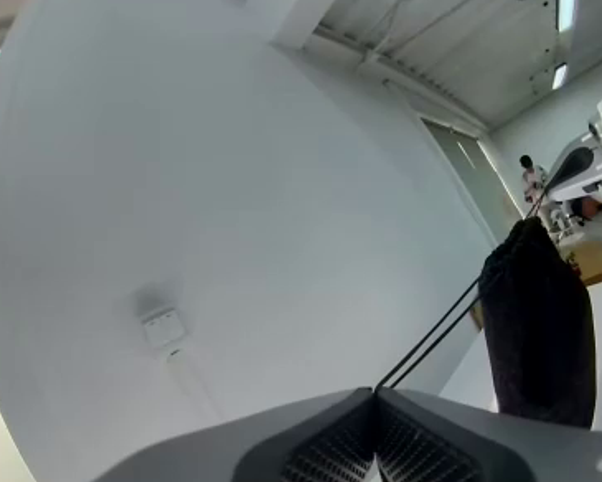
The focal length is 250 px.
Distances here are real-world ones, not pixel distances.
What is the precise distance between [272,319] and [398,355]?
1.448ft

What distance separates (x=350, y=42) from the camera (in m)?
1.545

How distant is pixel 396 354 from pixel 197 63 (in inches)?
51.46

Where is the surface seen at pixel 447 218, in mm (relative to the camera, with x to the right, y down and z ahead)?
(902, -156, 1355)

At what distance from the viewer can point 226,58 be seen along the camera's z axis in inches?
38.68

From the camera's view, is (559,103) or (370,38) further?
(559,103)

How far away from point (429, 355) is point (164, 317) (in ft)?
2.791

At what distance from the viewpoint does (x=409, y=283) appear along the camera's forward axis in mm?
911

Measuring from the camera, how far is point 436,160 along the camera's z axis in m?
1.719

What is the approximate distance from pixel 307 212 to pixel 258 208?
0.551 feet

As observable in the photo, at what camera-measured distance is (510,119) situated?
135.20 inches

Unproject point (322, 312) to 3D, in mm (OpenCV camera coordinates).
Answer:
(55, 202, 680)

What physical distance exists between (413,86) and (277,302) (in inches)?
99.82

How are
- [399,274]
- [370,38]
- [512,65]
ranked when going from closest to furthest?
1. [399,274]
2. [370,38]
3. [512,65]

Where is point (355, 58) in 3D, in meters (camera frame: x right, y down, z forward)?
(0.312, -1.308, 1.537)

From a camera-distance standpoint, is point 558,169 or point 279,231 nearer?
point 558,169

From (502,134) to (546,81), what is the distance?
139.2 centimetres

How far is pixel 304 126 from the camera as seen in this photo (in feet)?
3.348

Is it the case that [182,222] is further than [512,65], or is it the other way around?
[512,65]

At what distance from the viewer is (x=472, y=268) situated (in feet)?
4.177

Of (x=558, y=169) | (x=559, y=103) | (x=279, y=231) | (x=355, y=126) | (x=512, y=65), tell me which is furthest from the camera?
(x=559, y=103)

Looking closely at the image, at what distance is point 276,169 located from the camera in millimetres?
840

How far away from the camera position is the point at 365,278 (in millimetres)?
809
